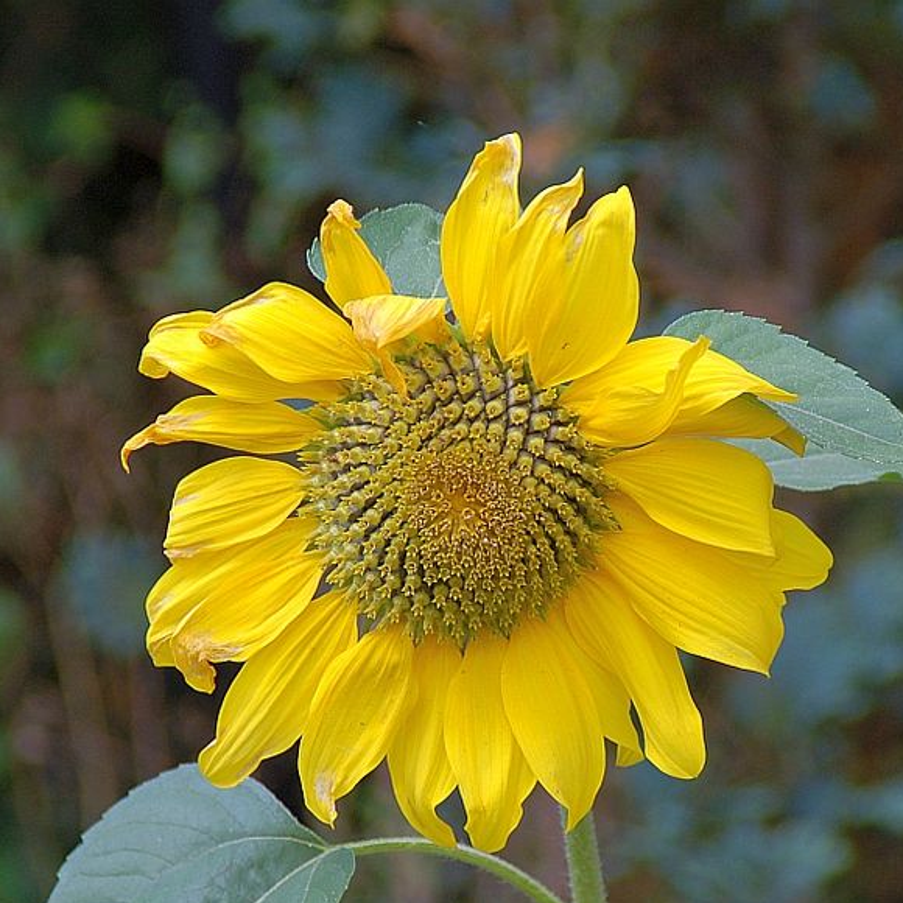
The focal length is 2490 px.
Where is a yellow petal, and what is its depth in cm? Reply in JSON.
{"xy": [710, 586], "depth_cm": 56.5}
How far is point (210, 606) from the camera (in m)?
0.590
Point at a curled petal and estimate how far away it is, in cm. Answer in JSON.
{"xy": [480, 231], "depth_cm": 55.9}
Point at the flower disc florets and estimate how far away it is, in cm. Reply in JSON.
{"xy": [455, 492], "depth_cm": 59.8}
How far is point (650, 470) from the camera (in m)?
0.568
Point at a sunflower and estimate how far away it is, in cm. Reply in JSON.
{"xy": [464, 514], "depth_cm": 59.5}
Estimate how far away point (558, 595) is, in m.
0.592
